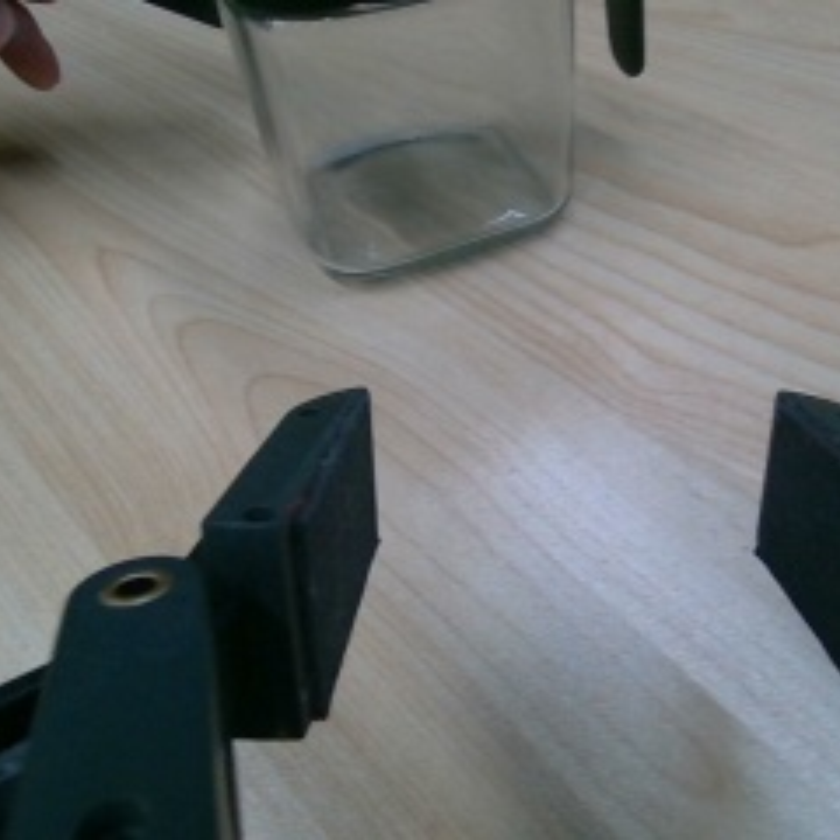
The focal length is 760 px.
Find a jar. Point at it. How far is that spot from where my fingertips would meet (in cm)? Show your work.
Where the fingertips would meet: at (566, 464), depth ≈ 11.2 cm
Jar: at (404, 141), depth ≈ 16.6 cm
Forward = object depth - fingertip depth = 16.6 - 11.2 = 5.4 cm
Right of the fingertips ≈ -3.1 cm
Down from the fingertips ≈ -6.7 cm
Straight-line distance = √(forward² + right² + down²) = √(5.4² + (-3.1)² + (-6.7)²) = 9.1 cm
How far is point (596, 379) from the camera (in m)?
0.166
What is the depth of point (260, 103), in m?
0.155
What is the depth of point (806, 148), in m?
0.220
